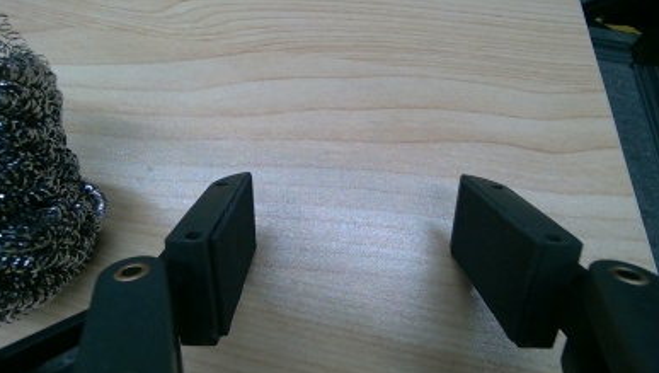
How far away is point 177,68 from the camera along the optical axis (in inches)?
5.56

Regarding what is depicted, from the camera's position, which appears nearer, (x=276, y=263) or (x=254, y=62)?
(x=276, y=263)

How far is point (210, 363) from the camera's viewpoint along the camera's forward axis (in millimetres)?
92

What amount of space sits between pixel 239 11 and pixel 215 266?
13.0 cm

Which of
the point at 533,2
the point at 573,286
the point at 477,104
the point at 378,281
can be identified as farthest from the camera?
the point at 533,2

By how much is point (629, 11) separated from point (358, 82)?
1386mm

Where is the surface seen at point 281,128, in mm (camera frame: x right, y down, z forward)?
(-17, -20, 128)

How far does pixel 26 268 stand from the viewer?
0.248ft

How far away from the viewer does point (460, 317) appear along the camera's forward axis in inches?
3.91

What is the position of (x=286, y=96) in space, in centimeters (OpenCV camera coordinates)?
(-1.6, -3.3, 13.6)

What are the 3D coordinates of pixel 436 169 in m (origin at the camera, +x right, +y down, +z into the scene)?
(0.035, -0.006, 0.122)

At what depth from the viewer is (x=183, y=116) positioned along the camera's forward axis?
0.427 ft

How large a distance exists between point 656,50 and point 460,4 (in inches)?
52.29

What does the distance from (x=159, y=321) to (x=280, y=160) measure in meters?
0.076

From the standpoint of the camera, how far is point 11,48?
3.07 inches

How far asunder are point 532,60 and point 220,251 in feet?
0.468

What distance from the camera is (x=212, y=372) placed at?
9.1 centimetres

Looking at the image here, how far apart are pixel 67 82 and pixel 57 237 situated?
0.084 metres

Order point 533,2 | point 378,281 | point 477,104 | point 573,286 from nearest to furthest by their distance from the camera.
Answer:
point 573,286 → point 378,281 → point 477,104 → point 533,2

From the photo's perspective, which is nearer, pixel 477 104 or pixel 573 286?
pixel 573 286

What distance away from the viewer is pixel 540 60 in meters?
0.148

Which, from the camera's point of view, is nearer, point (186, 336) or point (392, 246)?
point (186, 336)

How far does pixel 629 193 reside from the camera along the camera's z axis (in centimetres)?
11.8
